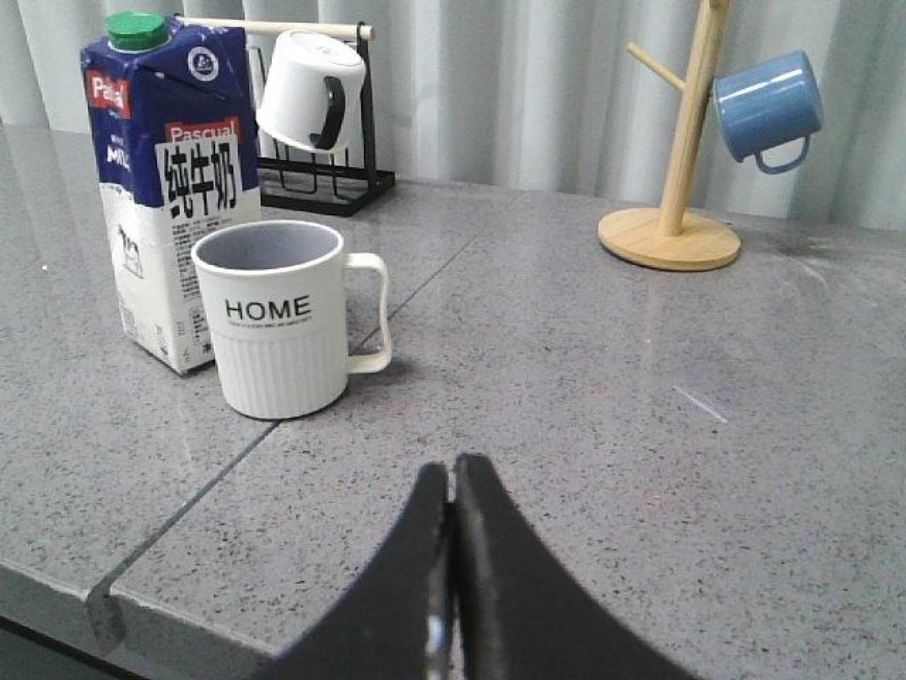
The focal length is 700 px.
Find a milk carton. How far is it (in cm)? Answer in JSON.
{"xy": [171, 116], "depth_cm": 38.2}
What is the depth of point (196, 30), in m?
0.388
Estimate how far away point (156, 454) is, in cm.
37.9
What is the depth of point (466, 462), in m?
0.110
